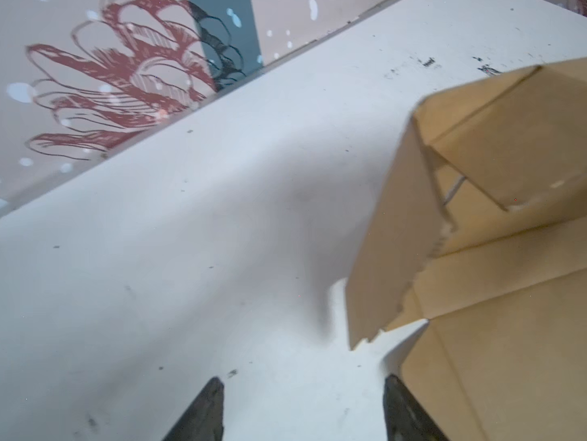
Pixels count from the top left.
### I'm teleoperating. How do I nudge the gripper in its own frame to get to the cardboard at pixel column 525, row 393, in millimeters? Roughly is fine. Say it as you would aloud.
right one hundred sixty-six millimetres, then down one hundred three millimetres, then forward sixty-seven millimetres

